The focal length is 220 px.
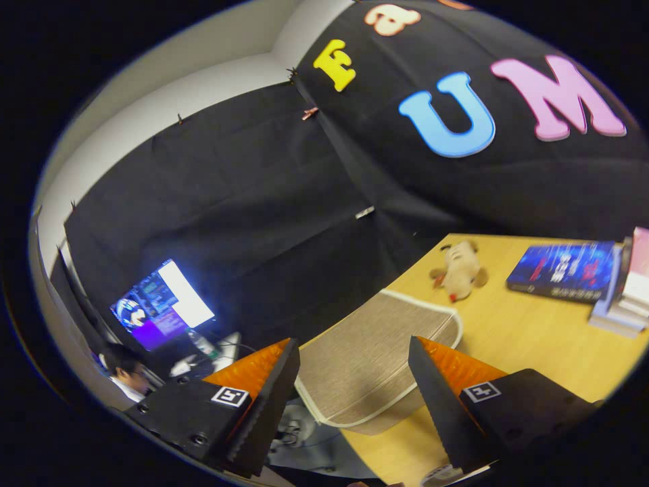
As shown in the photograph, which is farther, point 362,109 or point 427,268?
point 362,109

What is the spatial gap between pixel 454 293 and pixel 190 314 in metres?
0.91

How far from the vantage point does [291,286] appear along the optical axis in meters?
1.06

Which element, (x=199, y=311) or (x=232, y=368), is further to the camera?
(x=199, y=311)

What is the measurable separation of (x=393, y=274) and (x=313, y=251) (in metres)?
0.47

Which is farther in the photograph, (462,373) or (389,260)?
(389,260)

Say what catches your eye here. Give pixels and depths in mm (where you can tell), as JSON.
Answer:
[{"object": "small square black-and-white marker", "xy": [230, 396], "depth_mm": 61}, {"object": "dark blue book", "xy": [564, 271]}, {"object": "light wooden table", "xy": [525, 338], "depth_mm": 254}]

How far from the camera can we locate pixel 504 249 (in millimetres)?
546

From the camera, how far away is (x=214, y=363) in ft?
2.30

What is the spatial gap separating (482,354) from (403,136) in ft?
2.98

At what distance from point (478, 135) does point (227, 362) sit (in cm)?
128.5

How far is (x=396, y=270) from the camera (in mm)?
1196

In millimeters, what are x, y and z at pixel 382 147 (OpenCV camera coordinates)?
(257, -520, 927)

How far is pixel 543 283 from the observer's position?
28.8 cm

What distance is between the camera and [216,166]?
0.98 metres

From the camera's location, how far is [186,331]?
2.287ft

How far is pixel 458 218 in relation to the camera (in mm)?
830

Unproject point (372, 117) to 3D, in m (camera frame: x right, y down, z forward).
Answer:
(0.192, -0.666, 0.844)
